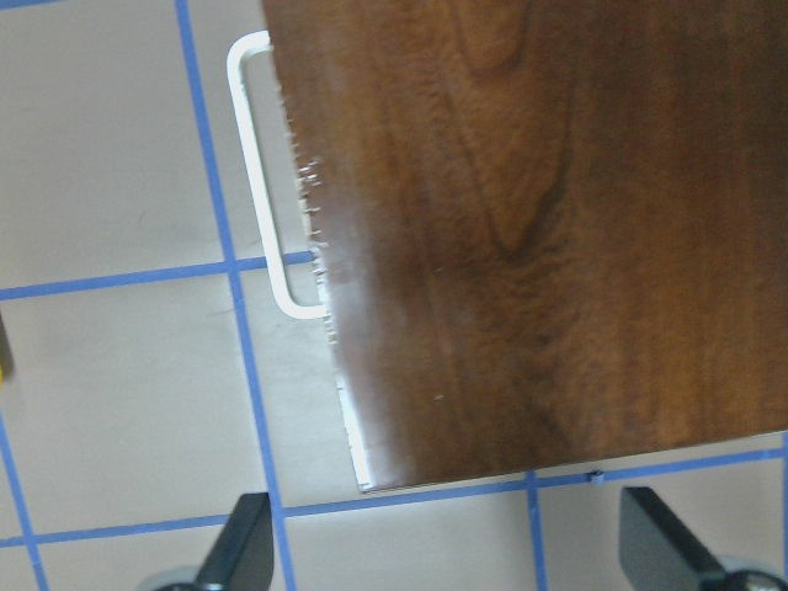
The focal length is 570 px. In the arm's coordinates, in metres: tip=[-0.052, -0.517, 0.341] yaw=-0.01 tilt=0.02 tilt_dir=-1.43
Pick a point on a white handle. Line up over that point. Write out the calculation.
White handle: pixel (253, 43)
Going straight down, the gripper lands at: (422, 373)
Offset right in the image ≈ -0.127 m
Offset up in the image ≈ 0.228 m
Image right, in the arm's axes = (cos(yaw), sin(yaw)) = (cos(-0.01), sin(-0.01)) = (1.000, -0.010)
Image up, in the arm's axes = (-sin(yaw), cos(yaw)) = (0.010, 1.000)
Move = offset right · image right + offset up · image up = -0.127 · (1.000, -0.010) + 0.228 · (0.010, 1.000) = (-0.125, 0.229) m
Goal = tip + move = (-0.052, -0.517) + (-0.125, 0.229) = (-0.177, -0.288) m
Distance to move = √((-0.125)² + 0.229²) = 0.261 m
Lined up to begin with (within 0.02 m)? 0.261 ≥ 0.02, so no
